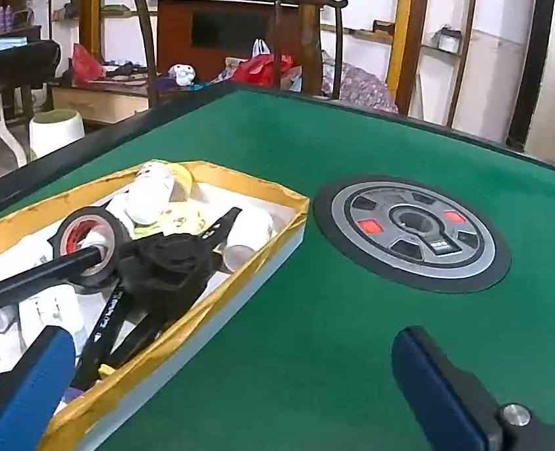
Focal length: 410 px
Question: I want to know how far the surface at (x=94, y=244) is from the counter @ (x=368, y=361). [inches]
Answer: 7.8 inches

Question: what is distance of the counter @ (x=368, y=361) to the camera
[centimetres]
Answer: 24.8 centimetres

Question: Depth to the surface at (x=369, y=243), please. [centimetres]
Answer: 36.7 centimetres

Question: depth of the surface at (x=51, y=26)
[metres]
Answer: 2.507 metres

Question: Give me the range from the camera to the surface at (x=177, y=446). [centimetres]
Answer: 18.1 centimetres

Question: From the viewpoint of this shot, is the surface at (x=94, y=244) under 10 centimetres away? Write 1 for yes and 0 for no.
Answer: 0

